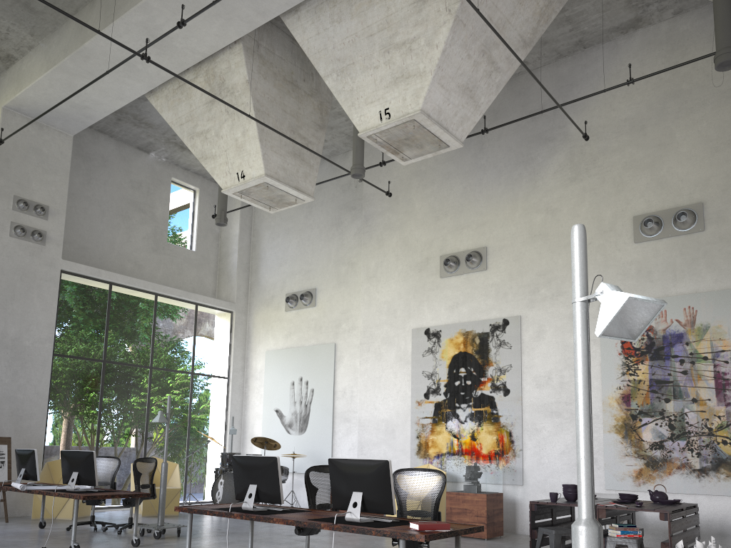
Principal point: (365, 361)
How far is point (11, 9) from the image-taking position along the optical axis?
10524mm

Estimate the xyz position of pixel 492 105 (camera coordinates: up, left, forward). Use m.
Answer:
(5.02, -2.48, 12.28)

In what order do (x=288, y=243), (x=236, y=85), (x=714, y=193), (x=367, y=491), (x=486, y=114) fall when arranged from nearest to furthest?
(x=367, y=491) → (x=714, y=193) → (x=236, y=85) → (x=486, y=114) → (x=288, y=243)

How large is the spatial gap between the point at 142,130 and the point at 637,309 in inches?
479

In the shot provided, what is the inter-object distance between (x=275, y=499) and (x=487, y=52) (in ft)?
22.0

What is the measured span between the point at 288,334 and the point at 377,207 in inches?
155

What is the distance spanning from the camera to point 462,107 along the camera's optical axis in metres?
9.01

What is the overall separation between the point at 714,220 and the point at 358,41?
598cm

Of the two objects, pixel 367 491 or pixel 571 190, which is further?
pixel 571 190

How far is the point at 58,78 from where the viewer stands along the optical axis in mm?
11162

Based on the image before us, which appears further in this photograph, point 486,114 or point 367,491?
point 486,114

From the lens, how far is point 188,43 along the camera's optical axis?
33.3 ft

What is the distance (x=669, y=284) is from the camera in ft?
32.3

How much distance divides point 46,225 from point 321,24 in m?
7.06

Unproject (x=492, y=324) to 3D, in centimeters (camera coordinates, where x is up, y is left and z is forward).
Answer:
(68, -237, 1164)

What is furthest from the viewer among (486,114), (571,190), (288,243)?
(288,243)

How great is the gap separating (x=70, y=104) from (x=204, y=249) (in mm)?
5258

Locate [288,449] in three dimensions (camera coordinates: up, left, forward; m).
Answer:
(-2.14, 1.86, 15.09)

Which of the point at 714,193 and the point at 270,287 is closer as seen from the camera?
the point at 714,193

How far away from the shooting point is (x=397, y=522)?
18.2ft

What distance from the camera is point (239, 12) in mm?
9387

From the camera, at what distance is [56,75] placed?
1110 centimetres

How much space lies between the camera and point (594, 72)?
11.1 m
